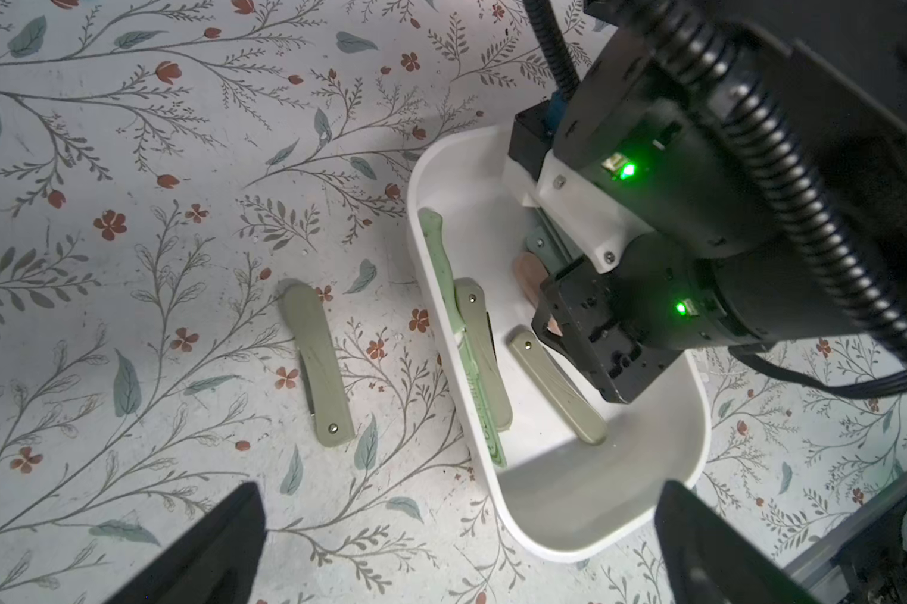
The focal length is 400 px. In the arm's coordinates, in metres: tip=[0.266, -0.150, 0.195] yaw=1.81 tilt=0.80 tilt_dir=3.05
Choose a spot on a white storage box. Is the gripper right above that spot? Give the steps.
White storage box: at (575, 494)
Where the gripper would land: (371, 434)
Gap right in the picture ≈ 0.140 m
Gap up in the picture ≈ -0.040 m
Picture right, in the arm's axes = (cos(yaw), sin(yaw)) = (cos(1.81), sin(1.81)) = (-0.237, 0.972)
Picture up, in the arm's axes = (-sin(yaw), cos(yaw)) = (-0.972, -0.237)
Move = gap right * picture right + gap up * picture up = 0.140 * (-0.237, 0.972) + (-0.040) * (-0.972, -0.237) = (0.006, 0.146) m
Goal = tip + move = (0.266, -0.150) + (0.006, 0.146) = (0.272, -0.004) m
Length of the move = sqrt(0.006^2 + 0.146^2) = 0.146 m
Lined up (within 0.02 m)? 0.146 >= 0.02, so no
